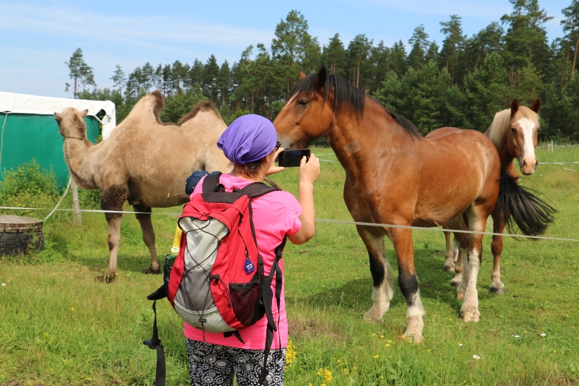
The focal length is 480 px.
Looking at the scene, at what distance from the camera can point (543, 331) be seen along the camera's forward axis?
4.97 metres

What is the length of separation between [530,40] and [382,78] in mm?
20471

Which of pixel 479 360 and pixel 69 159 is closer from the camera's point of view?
pixel 479 360

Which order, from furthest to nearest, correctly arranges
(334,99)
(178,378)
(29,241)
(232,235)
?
(29,241)
(334,99)
(178,378)
(232,235)

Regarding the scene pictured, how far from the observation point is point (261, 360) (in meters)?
2.04

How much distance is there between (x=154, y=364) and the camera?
10.7 ft

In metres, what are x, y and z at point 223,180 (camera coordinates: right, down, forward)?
(-0.28, -0.05, 2.04)

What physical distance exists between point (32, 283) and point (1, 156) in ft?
21.8

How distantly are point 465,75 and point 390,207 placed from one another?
55988 mm

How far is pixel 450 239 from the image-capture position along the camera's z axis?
28.2 feet

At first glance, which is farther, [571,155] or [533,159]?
[571,155]

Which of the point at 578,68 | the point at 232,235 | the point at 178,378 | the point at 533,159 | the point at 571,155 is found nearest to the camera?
the point at 232,235

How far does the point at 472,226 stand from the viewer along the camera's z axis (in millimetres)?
5902

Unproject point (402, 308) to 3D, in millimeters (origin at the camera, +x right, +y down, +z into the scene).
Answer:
(1350, 1373, 5750)

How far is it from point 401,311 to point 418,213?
4.55 feet

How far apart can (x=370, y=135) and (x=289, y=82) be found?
47998 millimetres

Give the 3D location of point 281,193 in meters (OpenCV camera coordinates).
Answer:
(-0.03, 0.00, 2.04)

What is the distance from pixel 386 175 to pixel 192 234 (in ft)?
9.67

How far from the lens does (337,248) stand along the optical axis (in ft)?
29.5

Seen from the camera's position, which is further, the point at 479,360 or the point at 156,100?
the point at 156,100

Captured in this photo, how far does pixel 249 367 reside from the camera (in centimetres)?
204

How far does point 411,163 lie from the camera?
15.3 ft

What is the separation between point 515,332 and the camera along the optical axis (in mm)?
4961
